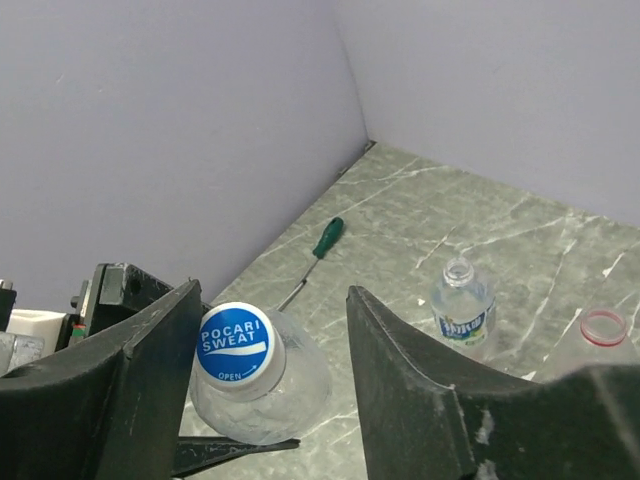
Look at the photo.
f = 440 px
The camera's distance to point (620, 210) comes out to 0.658 m.
Relative to the camera, point (518, 206) sits at a depth of 0.741 m.
Between point (215, 252) and point (628, 118), the nearer to the camera turns out to be point (628, 118).
In this image, the depth of point (559, 73) is roughly 0.580 m.
